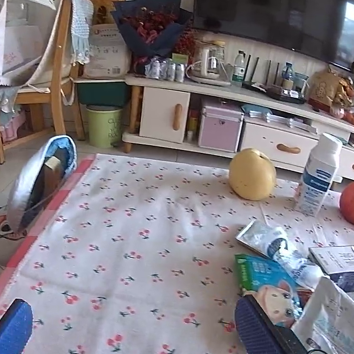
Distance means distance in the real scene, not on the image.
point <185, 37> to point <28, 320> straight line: 166 centimetres.
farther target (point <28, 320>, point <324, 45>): Point <324, 45>.
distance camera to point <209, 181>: 48 centimetres.
